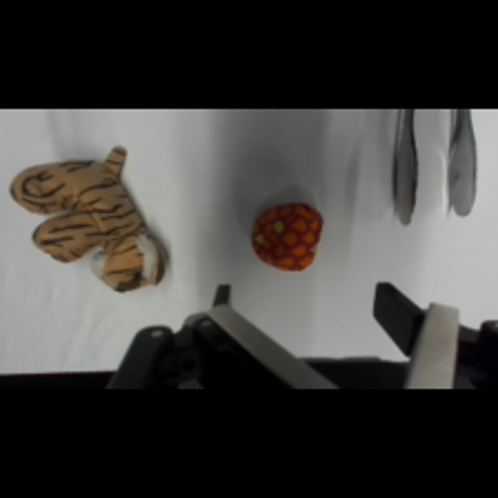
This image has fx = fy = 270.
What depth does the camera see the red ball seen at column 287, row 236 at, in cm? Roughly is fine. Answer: Approx. 24 centimetres.
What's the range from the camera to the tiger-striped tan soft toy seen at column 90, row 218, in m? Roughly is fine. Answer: Approx. 0.22 metres.
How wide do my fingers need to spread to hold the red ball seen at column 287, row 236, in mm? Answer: Approx. 63 millimetres.
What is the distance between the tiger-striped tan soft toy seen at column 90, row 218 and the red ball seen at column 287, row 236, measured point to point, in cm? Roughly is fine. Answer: Approx. 17 centimetres.
